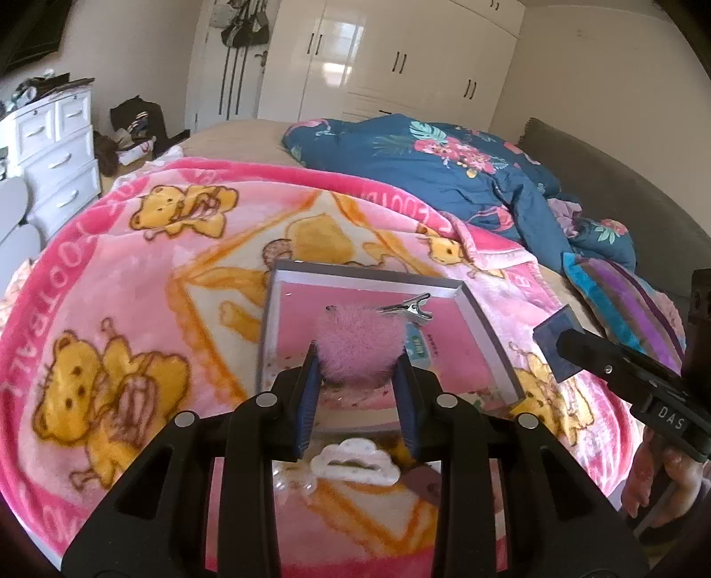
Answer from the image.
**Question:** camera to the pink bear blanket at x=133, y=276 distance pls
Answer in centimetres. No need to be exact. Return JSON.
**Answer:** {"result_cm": 29}

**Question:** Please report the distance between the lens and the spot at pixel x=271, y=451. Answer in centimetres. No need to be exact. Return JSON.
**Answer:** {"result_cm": 7}

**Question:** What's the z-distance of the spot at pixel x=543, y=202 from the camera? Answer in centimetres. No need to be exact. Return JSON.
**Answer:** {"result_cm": 63}

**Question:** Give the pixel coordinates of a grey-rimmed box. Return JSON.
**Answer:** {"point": [484, 320]}

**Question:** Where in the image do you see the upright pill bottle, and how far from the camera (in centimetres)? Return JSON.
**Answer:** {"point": null, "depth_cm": null}

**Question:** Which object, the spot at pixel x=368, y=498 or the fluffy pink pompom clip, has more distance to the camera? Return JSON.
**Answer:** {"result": "spot at pixel x=368, y=498"}

